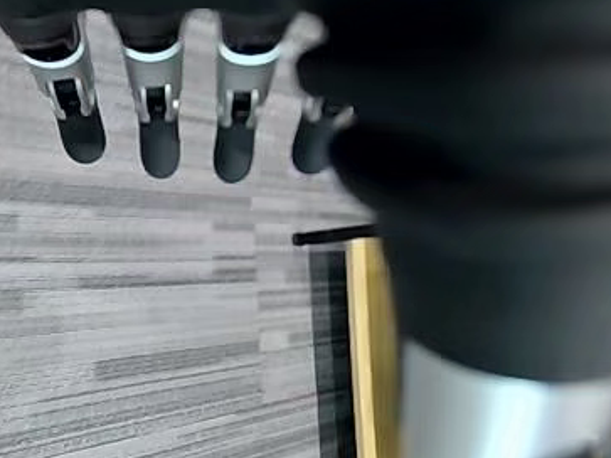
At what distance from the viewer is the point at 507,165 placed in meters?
0.049

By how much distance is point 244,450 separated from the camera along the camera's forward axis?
2.724 ft

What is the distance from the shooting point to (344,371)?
1031 millimetres

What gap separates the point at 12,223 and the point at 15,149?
89 millimetres

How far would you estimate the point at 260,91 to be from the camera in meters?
0.145

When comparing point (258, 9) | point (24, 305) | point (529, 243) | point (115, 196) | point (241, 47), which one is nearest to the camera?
point (529, 243)

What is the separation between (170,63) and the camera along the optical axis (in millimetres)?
150

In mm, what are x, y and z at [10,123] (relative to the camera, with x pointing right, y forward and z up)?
(-351, 598, 126)

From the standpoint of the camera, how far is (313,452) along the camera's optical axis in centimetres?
94.9

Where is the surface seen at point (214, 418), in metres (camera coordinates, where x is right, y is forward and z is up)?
(-0.140, 0.791, -0.295)

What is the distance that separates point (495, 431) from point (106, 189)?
27.37 inches

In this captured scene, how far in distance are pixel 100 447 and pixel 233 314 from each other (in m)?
0.281

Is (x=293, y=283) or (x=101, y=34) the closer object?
(x=101, y=34)

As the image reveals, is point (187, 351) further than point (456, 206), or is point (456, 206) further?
point (187, 351)

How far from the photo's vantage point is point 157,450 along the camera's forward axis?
2.337 feet

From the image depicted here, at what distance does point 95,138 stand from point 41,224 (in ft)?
1.664

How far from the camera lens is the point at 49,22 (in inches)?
4.11

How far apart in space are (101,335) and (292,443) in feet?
1.378

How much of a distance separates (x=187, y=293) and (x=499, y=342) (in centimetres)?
74.9

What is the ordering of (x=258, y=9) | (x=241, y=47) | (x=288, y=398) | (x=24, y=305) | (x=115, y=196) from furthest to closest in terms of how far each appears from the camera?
(x=288, y=398) > (x=115, y=196) > (x=24, y=305) > (x=241, y=47) > (x=258, y=9)

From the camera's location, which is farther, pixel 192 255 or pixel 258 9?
pixel 192 255

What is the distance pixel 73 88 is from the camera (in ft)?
0.486

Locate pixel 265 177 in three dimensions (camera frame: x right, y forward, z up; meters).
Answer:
(-0.070, 0.911, 0.088)
